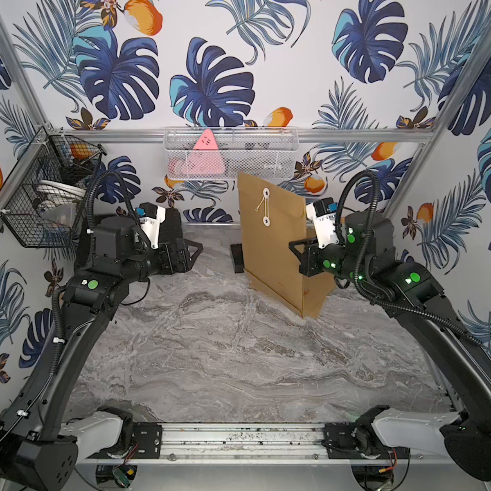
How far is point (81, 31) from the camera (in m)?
0.754
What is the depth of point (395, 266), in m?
0.511
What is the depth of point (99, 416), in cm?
62.8
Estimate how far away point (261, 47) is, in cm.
77.7
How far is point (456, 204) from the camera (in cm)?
87.4
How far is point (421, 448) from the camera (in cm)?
54.9
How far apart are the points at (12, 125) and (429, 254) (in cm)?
129.4
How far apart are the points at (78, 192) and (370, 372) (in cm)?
96.4
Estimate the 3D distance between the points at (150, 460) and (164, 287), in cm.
50.3
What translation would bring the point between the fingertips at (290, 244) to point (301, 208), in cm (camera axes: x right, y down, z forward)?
0.2, -6.8, -8.1
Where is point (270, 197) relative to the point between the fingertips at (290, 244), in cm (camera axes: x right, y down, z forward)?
-4.6, -10.6, 0.3
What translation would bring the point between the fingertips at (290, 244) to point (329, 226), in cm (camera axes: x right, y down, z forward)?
5.0, -3.0, -10.5
